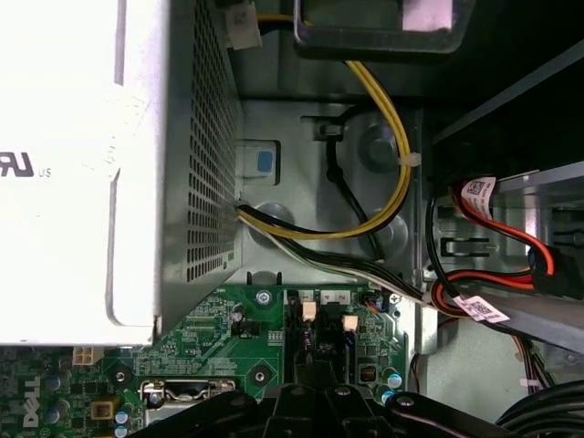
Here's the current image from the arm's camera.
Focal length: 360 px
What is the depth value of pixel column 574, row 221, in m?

about 0.214 meters

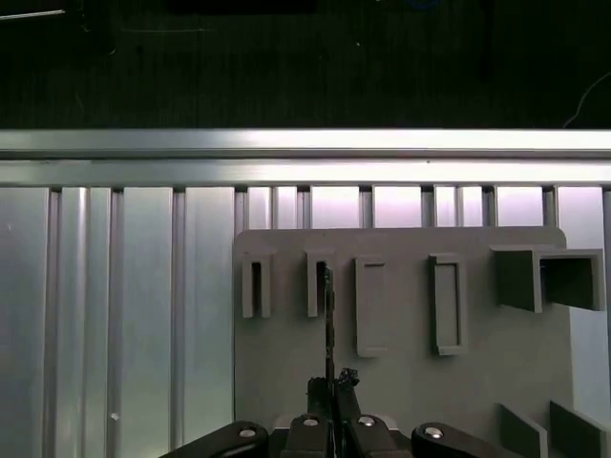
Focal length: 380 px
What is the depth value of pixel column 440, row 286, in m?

about 0.223 meters

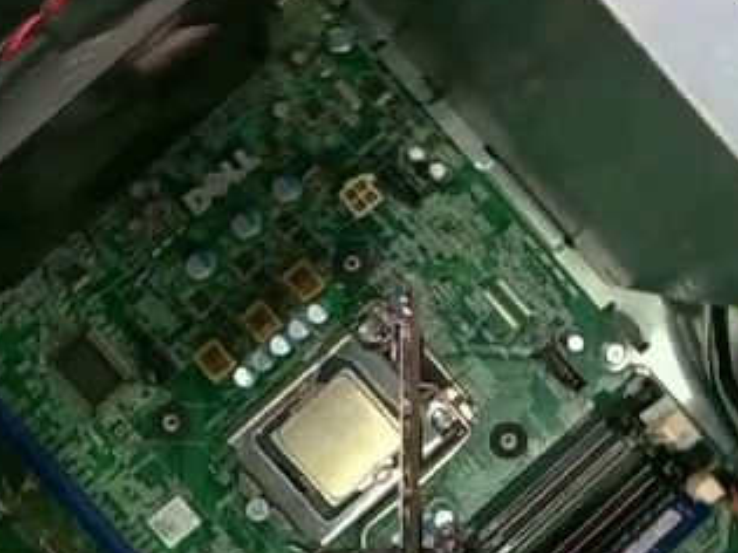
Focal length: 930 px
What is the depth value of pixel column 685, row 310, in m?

about 0.309 meters

